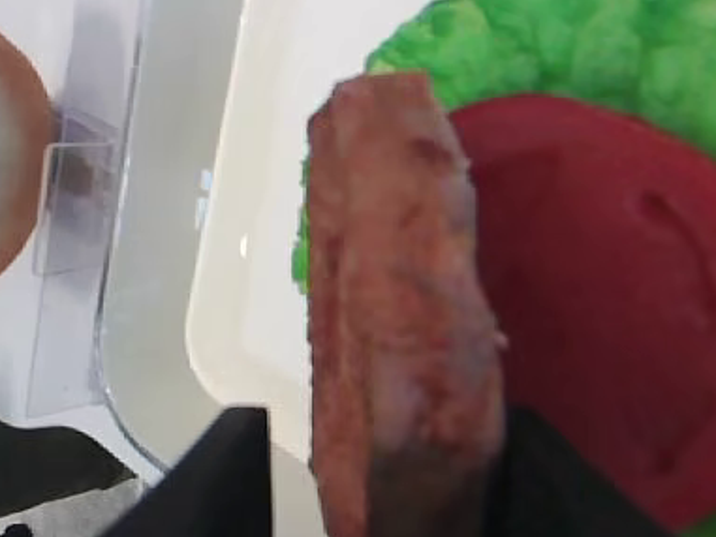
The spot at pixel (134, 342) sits 26.4 centimeters from the camera.
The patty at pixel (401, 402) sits 10.4 centimeters from the camera.
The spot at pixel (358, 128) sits 12.2 centimeters from the camera.
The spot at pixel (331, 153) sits 12.7 centimeters from the camera.
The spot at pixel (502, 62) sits 17.4 centimeters from the camera.
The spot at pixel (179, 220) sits 26.0 centimeters from the camera.
